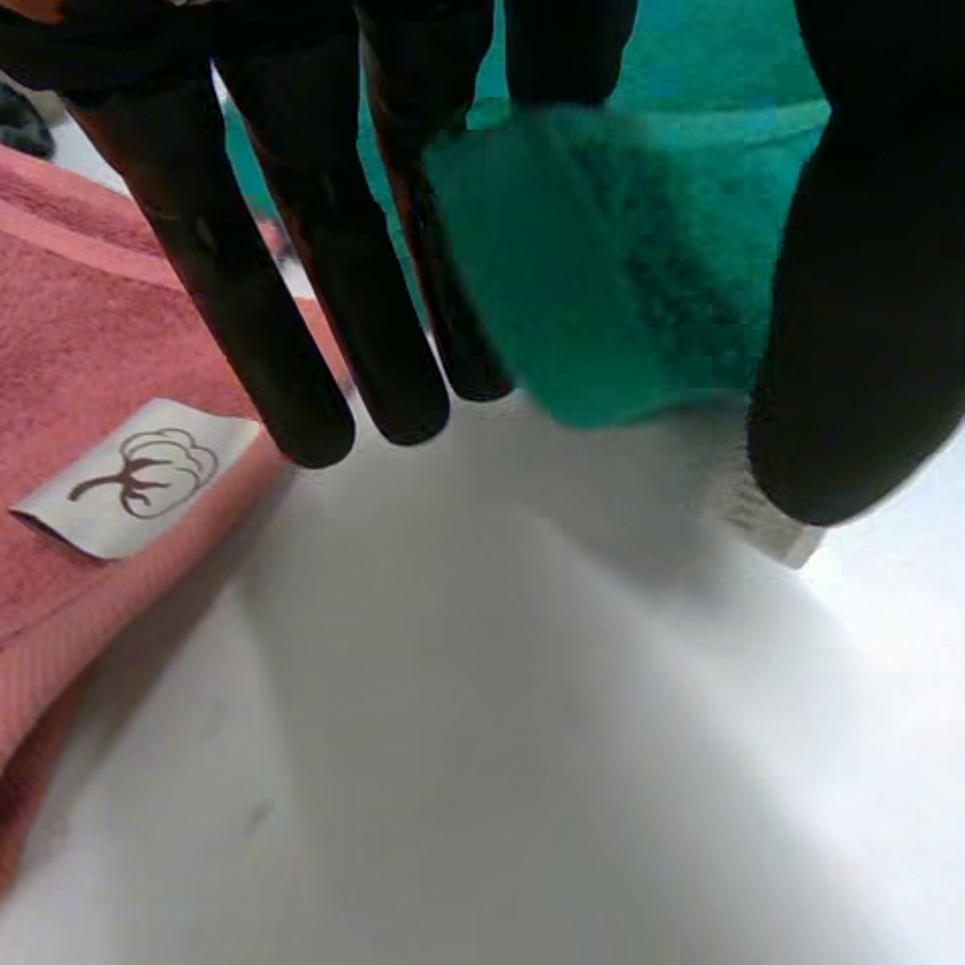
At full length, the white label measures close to 0.049 m.
